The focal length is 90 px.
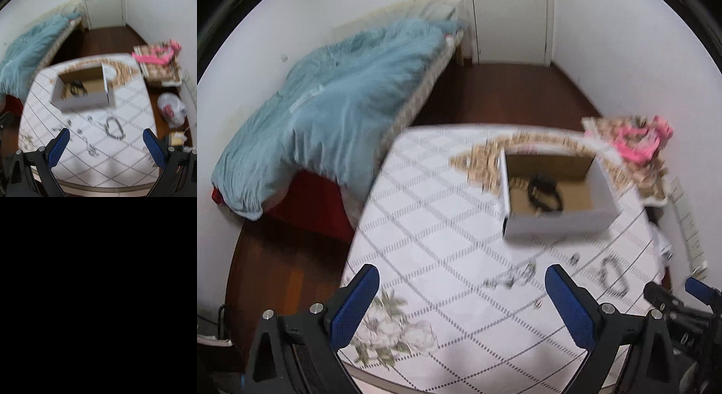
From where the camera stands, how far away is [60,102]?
0.875 feet

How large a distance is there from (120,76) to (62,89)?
0.768 feet

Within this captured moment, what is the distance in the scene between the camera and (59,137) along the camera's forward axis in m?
0.085

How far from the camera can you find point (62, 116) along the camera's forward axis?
0.309 metres

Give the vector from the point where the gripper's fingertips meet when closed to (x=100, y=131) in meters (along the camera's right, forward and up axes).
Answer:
(-0.007, 0.135, -0.055)

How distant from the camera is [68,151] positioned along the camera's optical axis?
0.802 ft

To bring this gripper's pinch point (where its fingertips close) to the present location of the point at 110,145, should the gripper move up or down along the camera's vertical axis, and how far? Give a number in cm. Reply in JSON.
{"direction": "down", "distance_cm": 8.8}

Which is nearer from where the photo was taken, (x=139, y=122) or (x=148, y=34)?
(x=139, y=122)

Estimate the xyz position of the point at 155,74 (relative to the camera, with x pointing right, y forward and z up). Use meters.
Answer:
(0.430, 0.605, 0.191)

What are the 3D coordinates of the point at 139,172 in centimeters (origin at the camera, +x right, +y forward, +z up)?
(10.9, 17.8, -20.5)

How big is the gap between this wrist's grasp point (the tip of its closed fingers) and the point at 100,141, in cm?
14.4

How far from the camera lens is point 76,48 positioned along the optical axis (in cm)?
143.5

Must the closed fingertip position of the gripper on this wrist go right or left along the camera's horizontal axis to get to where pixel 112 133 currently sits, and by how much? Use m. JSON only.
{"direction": "right", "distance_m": 0.028}

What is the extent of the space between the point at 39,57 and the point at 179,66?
1096mm

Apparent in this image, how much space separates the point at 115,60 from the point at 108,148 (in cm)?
36.3

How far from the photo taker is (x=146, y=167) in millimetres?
182

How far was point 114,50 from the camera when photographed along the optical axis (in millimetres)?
1208

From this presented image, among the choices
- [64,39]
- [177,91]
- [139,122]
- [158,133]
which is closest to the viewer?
[139,122]

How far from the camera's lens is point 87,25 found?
5.762ft

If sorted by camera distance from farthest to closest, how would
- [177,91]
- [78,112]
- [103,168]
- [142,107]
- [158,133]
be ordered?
1. [177,91]
2. [158,133]
3. [78,112]
4. [142,107]
5. [103,168]

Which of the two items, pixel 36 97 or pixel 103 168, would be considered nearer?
pixel 103 168

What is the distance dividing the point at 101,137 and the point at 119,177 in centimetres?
13.2

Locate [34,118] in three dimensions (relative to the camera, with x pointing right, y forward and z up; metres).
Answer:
(-0.279, 0.328, -0.081)

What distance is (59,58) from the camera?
135.5 centimetres

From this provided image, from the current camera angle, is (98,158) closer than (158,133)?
Yes

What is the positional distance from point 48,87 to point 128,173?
46.1cm

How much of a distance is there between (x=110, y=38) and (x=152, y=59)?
43.18 inches
